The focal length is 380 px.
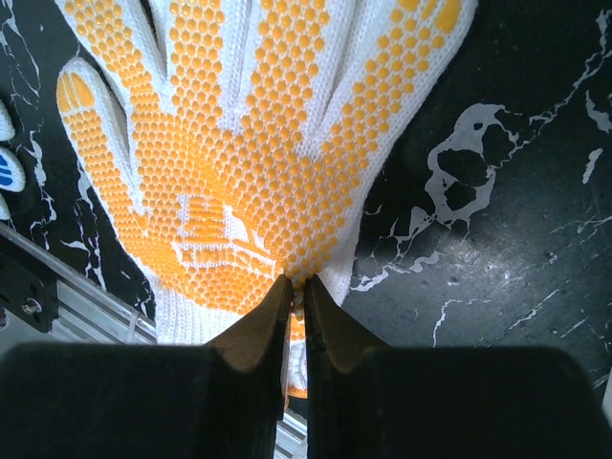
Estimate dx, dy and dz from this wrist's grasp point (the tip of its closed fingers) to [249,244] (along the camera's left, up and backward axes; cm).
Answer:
(2.1, 1.5, -0.2)

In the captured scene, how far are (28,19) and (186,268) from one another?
130 millimetres

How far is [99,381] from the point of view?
3.1 centimetres

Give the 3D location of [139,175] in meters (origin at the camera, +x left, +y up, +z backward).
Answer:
(0.070, 0.024, -0.156)

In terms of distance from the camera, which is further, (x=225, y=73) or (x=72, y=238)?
(x=72, y=238)

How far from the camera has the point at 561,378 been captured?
32mm

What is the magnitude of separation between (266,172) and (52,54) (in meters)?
0.124

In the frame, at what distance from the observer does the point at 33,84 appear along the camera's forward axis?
182mm

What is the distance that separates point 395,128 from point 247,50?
0.053 m

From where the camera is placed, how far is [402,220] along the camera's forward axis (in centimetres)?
14.3

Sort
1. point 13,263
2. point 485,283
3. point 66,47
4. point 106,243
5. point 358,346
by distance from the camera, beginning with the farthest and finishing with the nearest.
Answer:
point 13,263, point 106,243, point 66,47, point 485,283, point 358,346

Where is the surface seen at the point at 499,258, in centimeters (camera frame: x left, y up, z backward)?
(-7.0, -0.9, -13.5)

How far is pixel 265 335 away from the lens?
8.5 centimetres

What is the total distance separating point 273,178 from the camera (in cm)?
13.3

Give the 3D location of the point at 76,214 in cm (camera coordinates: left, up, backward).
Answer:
(13.6, 1.1, -22.0)

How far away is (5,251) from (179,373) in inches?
11.89

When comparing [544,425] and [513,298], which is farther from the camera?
[513,298]

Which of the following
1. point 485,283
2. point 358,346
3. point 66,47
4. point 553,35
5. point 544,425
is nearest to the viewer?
point 544,425

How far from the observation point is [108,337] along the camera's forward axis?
0.278 meters

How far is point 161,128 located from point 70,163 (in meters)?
0.093

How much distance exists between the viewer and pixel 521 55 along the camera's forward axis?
10.5 cm

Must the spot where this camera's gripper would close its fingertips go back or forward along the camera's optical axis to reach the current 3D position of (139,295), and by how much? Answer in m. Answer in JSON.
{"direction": "forward", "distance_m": 0.085}

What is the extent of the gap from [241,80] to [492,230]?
0.329ft

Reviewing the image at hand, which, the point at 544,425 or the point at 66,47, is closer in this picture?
the point at 544,425

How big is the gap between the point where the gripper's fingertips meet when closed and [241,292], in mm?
30

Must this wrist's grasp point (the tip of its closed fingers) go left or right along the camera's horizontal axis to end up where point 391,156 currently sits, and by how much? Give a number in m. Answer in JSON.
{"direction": "right", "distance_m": 0.033}

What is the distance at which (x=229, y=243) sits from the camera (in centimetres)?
15.6
